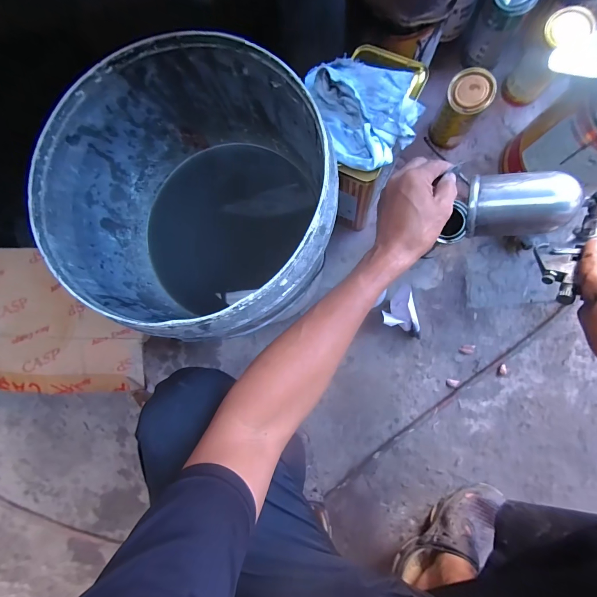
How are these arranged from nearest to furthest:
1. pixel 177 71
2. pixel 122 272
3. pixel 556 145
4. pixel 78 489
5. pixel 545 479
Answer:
pixel 177 71 < pixel 122 272 < pixel 556 145 < pixel 545 479 < pixel 78 489

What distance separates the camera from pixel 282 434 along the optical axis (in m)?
0.306

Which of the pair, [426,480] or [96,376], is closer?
[96,376]

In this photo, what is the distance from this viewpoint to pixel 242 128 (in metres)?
0.435

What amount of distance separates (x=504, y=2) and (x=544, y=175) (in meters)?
0.359

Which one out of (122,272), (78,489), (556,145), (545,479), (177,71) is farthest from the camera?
(78,489)

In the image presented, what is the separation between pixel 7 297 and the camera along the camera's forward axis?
47.5 centimetres

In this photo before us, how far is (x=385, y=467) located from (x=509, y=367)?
323 mm

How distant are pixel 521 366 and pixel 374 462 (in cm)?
35.1

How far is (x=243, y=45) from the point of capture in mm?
307

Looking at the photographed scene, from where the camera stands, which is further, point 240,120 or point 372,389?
point 372,389

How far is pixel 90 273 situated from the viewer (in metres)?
0.337

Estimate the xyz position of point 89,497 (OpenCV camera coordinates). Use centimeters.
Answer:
(-48.5, 46.3, 70.0)

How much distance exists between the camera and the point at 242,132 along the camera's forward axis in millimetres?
445

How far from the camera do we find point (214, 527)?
8.45 inches

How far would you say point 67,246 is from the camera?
329 mm

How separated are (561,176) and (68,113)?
0.552 m

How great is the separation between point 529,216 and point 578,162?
19.3cm

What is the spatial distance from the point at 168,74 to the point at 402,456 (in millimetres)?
749

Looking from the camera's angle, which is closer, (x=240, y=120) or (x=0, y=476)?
(x=240, y=120)

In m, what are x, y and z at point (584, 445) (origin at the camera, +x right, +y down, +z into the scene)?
(0.551, 0.284, 0.582)

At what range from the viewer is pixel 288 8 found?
59.0 centimetres

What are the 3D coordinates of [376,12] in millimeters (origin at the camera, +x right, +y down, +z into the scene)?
(109, -401, 422)
